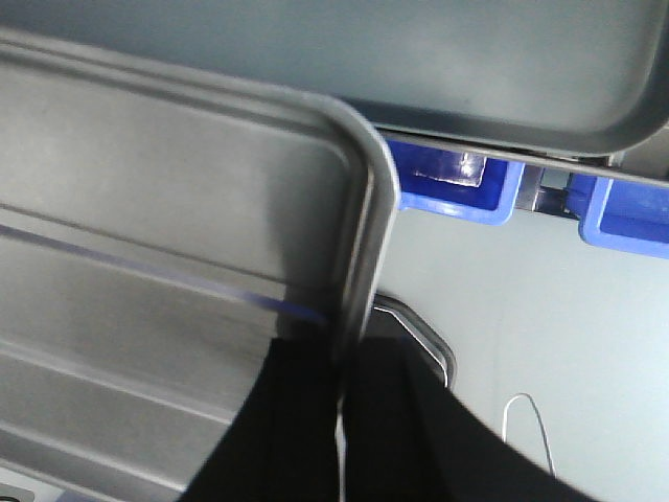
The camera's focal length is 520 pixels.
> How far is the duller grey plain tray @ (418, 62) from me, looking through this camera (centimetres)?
about 22.1 centimetres
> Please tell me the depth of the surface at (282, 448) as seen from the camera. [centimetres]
about 8.0 centimetres
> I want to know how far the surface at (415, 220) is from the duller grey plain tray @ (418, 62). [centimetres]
about 80.6 centimetres
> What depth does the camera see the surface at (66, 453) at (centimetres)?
about 17.8 centimetres
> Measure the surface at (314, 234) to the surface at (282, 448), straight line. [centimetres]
about 5.4 centimetres
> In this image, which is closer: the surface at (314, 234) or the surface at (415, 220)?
the surface at (314, 234)
